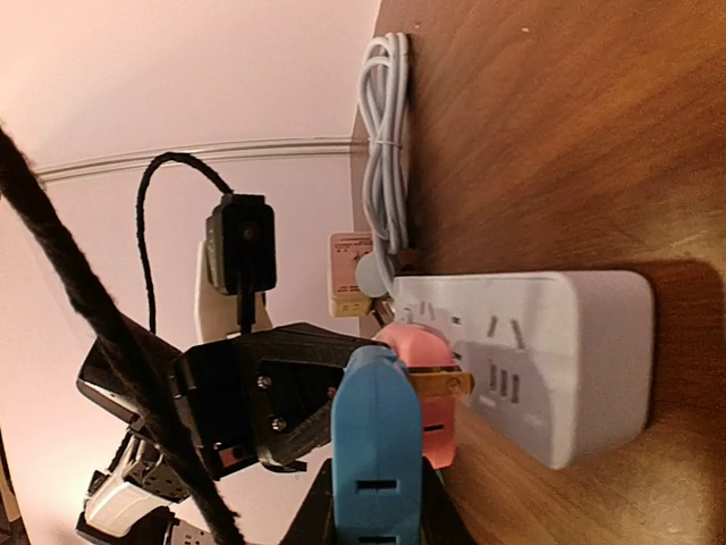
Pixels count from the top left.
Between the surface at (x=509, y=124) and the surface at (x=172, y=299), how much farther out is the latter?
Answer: It's 58.3 centimeters farther away.
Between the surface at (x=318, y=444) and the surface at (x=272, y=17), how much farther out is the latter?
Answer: It's 24.5 centimeters farther away.
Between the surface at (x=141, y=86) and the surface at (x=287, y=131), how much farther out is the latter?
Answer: It's 22.7 centimeters farther away.
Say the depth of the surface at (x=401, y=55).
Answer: It's roughly 25.8 centimeters from the lens.
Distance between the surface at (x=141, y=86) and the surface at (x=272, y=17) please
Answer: The distance is about 27.2 centimeters.
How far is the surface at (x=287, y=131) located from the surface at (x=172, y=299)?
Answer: My estimate is 41.3 centimeters.
